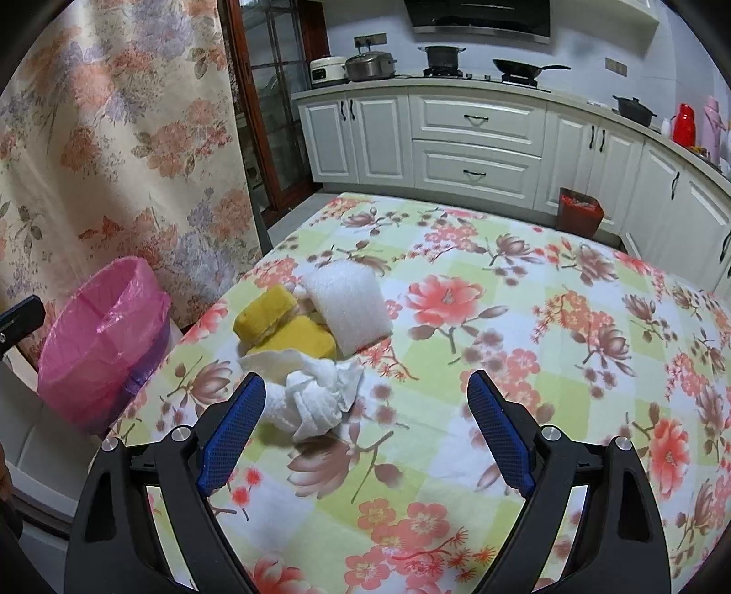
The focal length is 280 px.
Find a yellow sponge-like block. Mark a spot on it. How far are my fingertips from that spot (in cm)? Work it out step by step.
Where the fingertips would meet: at (369, 379), depth ≈ 12.9 cm
Yellow sponge-like block: at (272, 308), depth ≈ 21.9 cm
Forward = object depth − fingertip depth = 21.9 − 12.9 = 9.0 cm
Right of the fingertips ≈ -7.7 cm
Down from the fingertips ≈ -3.1 cm
Straight-line distance = √(forward² + right² + down²) = √(9.0² + (-7.7)² + (-3.1)²) = 12.2 cm
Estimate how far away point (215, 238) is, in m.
0.540
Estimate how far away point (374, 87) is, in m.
1.232
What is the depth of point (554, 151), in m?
1.044
